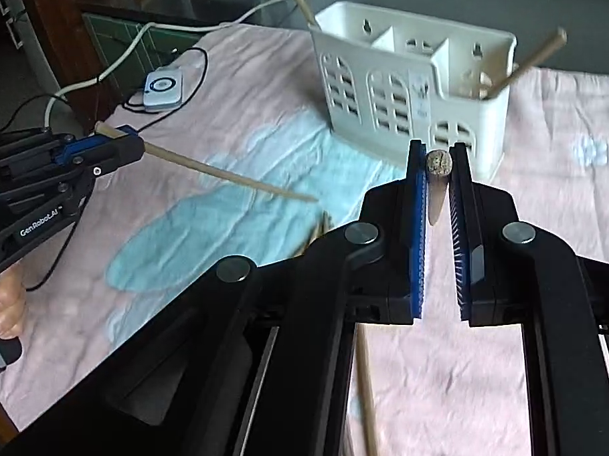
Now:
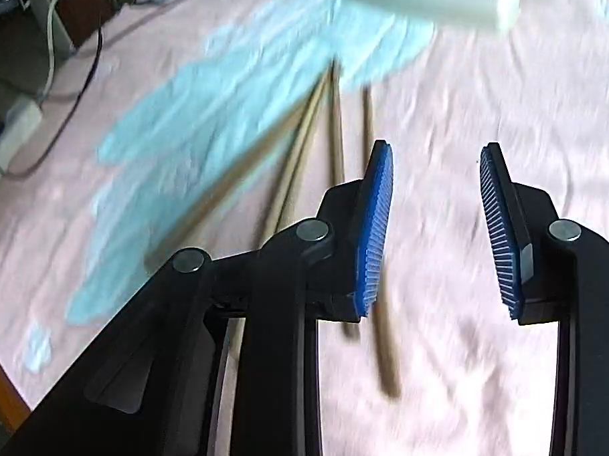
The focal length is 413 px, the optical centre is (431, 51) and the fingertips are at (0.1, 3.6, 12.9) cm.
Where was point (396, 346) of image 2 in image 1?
out of view
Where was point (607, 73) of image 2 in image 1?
[581, 231]
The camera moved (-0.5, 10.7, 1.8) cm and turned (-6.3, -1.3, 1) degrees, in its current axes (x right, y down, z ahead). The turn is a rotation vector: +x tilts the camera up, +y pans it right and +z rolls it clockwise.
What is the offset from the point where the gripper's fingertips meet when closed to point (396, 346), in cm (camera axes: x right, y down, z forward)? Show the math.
Match in image 1: out of view, so can't triangulate
Depth by eye ≈ 18.1 cm
Right of the camera ≈ -1.9 cm
Down from the camera ≈ 16.0 cm
Offset = (right, down, depth) − fingertips = (-1.9, 16.0, 18.1) − (0.1, 3.6, 12.9) = (-2.0, 12.4, 5.2) cm
Would closing now pinch that exact spot? no
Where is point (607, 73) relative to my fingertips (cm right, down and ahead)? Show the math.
Match in image 1: (581, 231)
Lens distortion: too large to triangulate
Depth by eye ≈ 33.4 cm
Right of the camera ≈ 15.2 cm
Down from the camera ≈ 1.9 cm
Offset = (right, down, depth) − fingertips = (15.2, 1.9, 33.4) − (0.1, 3.6, 12.9) = (15.1, -1.7, 20.5) cm
Would closing now pinch that exact spot? no
